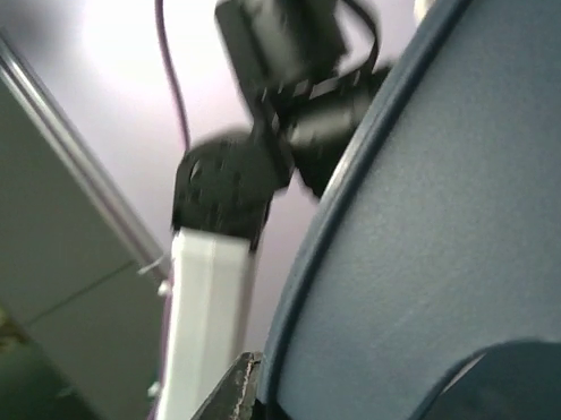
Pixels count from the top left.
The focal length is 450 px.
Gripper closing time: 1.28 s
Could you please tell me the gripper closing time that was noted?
The noted gripper closing time is 1.28 s.
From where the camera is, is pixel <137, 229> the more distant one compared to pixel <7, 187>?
No.
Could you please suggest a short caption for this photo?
Tilted close-up of robotic equipment
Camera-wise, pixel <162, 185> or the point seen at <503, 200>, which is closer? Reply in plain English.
It's the point seen at <503, 200>.
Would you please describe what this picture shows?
A tilted, slightly blurry view shows a large smooth blue-grey curved surface on the right, with a black and white jointed robot arm behind it and a pale surface in the background.
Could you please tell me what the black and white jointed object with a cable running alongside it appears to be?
It appears to be a robot arm.
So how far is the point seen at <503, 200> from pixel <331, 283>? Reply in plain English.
Estimated: 0.026 m.
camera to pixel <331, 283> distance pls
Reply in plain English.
Pixel <331, 283> sits about 0.065 m away.
